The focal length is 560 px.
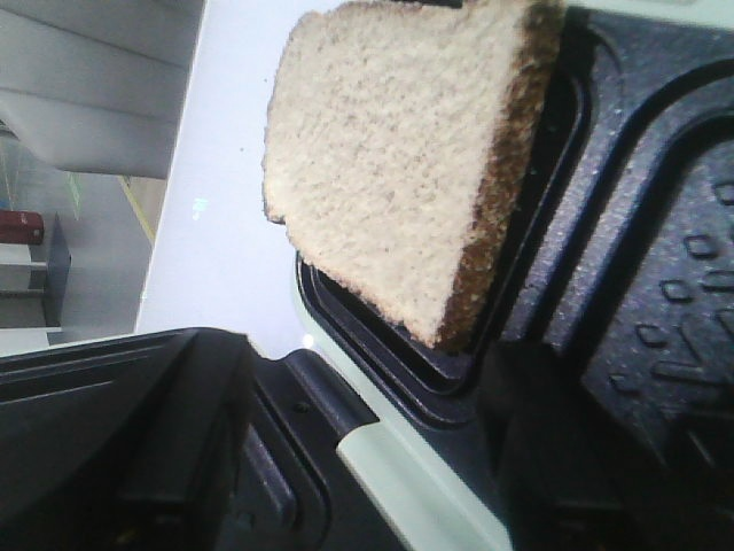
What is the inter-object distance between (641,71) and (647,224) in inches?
1.44

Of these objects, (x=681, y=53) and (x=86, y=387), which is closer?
(x=681, y=53)

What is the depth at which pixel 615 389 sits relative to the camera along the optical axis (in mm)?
143

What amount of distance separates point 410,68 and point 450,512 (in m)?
0.141

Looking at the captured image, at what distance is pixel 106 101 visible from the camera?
1.137 meters

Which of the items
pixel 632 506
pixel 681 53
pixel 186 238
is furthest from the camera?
pixel 186 238

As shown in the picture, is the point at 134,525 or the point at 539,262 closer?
the point at 134,525

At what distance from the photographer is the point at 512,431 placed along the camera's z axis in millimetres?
90

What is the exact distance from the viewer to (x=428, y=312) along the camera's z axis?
7.20 inches

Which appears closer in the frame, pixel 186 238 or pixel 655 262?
pixel 655 262

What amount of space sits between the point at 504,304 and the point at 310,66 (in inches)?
5.04

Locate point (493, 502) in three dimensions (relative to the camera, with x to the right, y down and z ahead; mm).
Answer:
(36, 73, 163)

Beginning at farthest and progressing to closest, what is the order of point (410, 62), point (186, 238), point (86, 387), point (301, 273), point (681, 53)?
point (186, 238), point (301, 273), point (86, 387), point (410, 62), point (681, 53)

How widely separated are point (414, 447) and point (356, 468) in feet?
0.068

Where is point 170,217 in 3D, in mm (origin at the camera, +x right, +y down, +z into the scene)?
(-195, -32, 556)

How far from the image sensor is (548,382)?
0.320 feet

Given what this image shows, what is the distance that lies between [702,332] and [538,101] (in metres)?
0.073

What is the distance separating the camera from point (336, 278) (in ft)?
0.751

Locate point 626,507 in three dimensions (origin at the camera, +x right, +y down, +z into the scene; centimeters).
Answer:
(3.2, 3.2, 7.0)

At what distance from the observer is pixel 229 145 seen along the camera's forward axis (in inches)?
18.09

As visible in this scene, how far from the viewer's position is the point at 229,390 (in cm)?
9.8

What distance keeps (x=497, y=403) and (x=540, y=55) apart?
0.326ft

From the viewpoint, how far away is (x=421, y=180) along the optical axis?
0.186 metres
